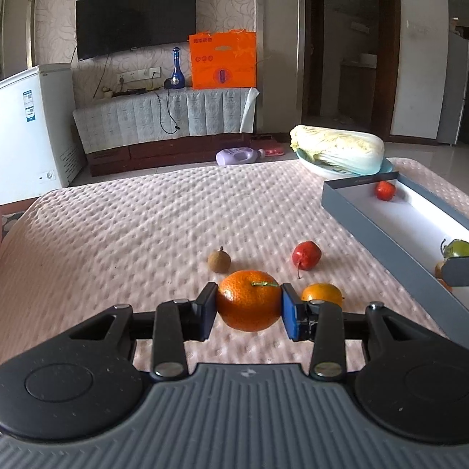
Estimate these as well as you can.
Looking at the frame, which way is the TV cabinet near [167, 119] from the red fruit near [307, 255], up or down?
up
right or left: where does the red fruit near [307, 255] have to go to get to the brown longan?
left
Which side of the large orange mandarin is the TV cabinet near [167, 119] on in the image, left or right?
left
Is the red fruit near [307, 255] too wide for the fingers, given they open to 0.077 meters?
nope
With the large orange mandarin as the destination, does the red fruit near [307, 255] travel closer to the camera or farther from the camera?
closer
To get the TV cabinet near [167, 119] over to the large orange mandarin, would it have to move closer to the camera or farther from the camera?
closer
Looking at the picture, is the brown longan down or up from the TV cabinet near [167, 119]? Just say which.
down
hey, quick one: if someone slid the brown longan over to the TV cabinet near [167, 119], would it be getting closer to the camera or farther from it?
farther
